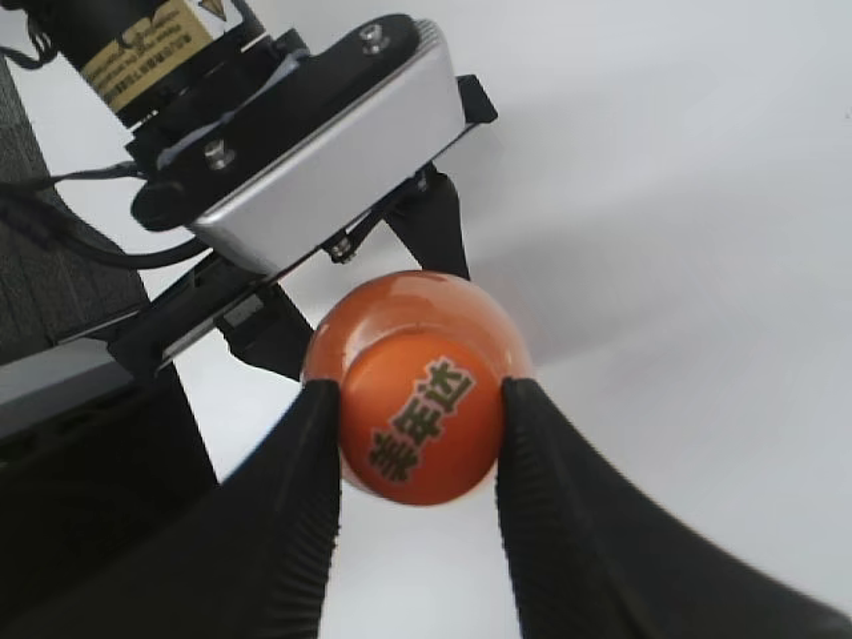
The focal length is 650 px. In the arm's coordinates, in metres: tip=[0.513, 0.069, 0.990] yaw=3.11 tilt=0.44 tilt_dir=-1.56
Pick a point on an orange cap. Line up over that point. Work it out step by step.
Orange cap: at (418, 346)
Where the gripper would land: (422, 431)
Offset right in the picture ~ -0.001 m
Offset up in the picture ~ 0.016 m
Picture right, in the arm's axes = (cos(yaw), sin(yaw)) = (cos(3.11), sin(3.11)) = (-1.000, 0.032)
Picture up, in the arm's axes = (-sin(yaw), cos(yaw)) = (-0.032, -1.000)
Move = offset right * picture right + offset up * picture up = -0.001 * (-1.000, 0.032) + 0.016 * (-0.032, -1.000) = (0.000, -0.016) m
Goal = tip + move = (0.513, 0.069) + (0.000, -0.016) = (0.513, 0.053) m
Length of the move = sqrt(0.000**2 + (-0.016)**2) = 0.016 m
Lined up already (within 0.02 m)? 0.016 < 0.02, so yes
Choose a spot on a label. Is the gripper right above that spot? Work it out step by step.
Label: at (181, 27)
Where the gripper would land: (422, 431)
Offset right in the picture ~ -0.069 m
Offset up in the picture ~ 0.104 m
Picture right, in the arm's axes = (cos(yaw), sin(yaw)) = (cos(3.11), sin(3.11)) = (-1.000, 0.032)
Picture up, in the arm's axes = (-sin(yaw), cos(yaw)) = (-0.032, -1.000)
Move = offset right * picture right + offset up * picture up = -0.069 * (-1.000, 0.032) + 0.104 * (-0.032, -1.000) = (0.066, -0.106) m
Goal = tip + move = (0.513, 0.069) + (0.066, -0.106) = (0.579, -0.037) m
Length of the move = sqrt(0.066**2 + (-0.106)**2) = 0.125 m
Lined up (within 0.02 m)? 0.125 >= 0.02, so no
